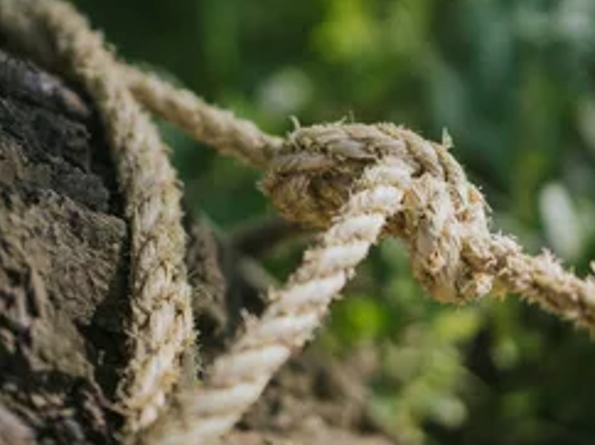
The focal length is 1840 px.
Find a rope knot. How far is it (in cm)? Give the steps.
Location: (421, 215)
Edge pixels: (283, 141), (492, 254)
Apparent span = sqrt((492 - 283)^2 + (254 - 141)^2) = 238 px
Actual span: about 4.9 cm
Depth = focal length * actual span / apparent span = 1840 * 4.9 / 238 = 37.9 cm
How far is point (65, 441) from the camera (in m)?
0.341
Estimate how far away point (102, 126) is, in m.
0.399
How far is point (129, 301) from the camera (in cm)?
36.5
